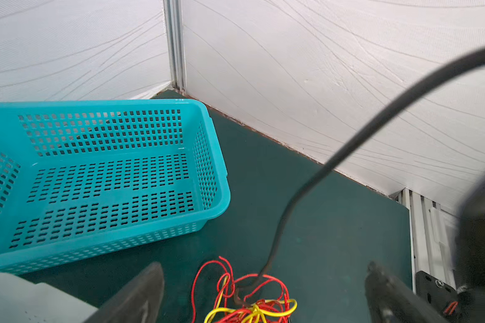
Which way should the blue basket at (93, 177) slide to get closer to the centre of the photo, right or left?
right
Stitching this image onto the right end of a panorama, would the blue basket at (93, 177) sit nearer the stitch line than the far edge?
yes
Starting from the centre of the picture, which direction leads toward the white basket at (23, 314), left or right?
left
